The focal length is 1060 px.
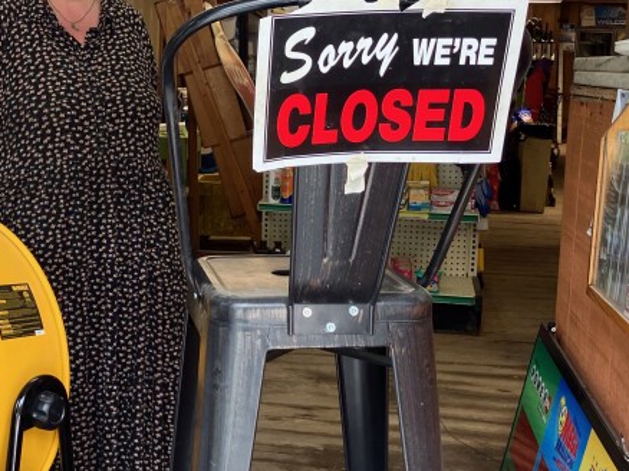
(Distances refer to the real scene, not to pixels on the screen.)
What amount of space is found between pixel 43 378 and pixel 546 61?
11861mm

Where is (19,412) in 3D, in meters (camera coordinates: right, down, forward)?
(-0.59, 0.36, 2.10)

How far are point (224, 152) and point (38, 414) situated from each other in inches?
182

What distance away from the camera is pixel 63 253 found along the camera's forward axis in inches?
110

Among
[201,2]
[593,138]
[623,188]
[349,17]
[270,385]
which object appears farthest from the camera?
[201,2]

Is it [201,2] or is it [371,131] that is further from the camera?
[201,2]

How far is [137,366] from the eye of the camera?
2.93 meters

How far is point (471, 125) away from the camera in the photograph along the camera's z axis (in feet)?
4.87

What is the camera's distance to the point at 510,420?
403 centimetres

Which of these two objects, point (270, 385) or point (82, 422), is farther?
point (270, 385)

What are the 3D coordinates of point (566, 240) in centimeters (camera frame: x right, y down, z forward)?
(69, 1, 300)

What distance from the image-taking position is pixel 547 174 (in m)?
11.2

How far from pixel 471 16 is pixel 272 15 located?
27cm

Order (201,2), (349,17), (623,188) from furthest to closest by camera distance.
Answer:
(201,2)
(623,188)
(349,17)

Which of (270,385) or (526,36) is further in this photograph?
(270,385)

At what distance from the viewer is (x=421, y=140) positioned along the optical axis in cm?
146

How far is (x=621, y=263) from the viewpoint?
74.7 inches

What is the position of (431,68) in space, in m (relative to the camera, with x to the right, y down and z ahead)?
(0.16, -0.22, 1.44)

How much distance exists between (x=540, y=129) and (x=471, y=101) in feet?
33.9

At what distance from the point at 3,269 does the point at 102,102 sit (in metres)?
0.73

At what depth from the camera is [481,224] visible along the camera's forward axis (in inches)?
223

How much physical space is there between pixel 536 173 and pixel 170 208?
863 cm

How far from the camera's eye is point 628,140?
1.93 m
